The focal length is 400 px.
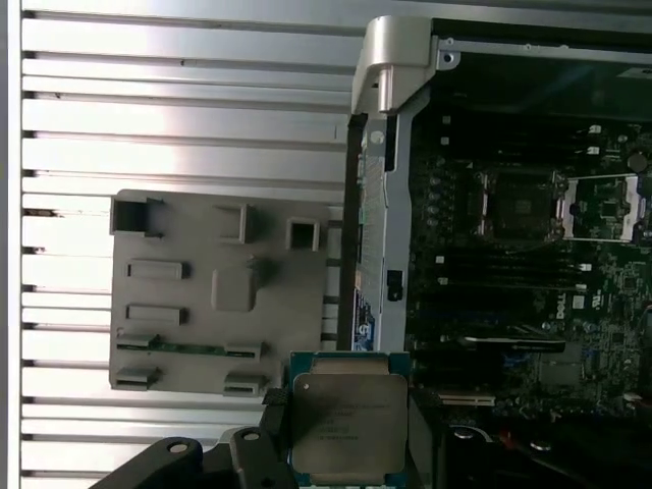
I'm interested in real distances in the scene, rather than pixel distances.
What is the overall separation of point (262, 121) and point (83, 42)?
0.648 ft

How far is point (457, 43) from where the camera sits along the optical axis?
0.820ft

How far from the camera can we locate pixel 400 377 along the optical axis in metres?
0.14

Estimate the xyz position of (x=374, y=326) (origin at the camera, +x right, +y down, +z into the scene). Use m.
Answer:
(0.033, 0.052, 0.274)

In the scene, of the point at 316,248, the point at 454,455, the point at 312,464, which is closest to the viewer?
the point at 454,455

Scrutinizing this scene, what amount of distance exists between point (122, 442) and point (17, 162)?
0.31 m

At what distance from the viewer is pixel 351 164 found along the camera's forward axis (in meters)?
0.40

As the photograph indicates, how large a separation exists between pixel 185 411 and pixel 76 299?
6.47 inches

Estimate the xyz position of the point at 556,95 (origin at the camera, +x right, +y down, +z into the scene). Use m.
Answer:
(0.201, -0.135, 0.348)

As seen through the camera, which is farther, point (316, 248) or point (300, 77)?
point (300, 77)

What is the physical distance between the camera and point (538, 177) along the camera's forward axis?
0.41 meters

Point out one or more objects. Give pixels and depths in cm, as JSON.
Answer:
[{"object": "cpu", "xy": [346, 409], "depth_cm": 14.3}]

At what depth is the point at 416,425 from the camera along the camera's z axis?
5.20 inches

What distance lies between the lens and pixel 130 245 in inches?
16.09

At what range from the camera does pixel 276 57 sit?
0.41 metres

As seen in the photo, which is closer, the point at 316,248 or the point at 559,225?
the point at 316,248

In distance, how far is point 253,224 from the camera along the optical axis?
1.335 ft

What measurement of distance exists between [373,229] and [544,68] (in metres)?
0.16
